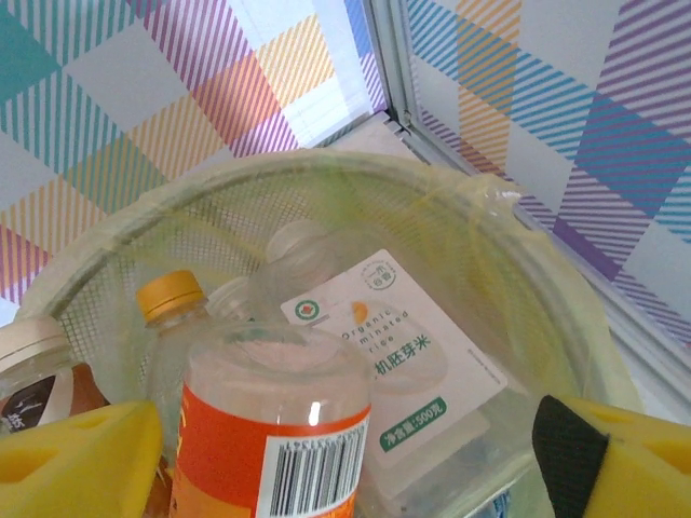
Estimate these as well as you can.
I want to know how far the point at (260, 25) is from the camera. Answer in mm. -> About 476 millimeters.
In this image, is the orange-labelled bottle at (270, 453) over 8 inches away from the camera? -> No.
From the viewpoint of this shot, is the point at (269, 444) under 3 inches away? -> No.
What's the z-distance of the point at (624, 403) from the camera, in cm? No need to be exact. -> Roughly 13 centimeters.
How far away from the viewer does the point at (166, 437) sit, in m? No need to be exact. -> That's 0.19 meters.
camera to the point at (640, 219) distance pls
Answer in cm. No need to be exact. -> That's 37 centimeters.
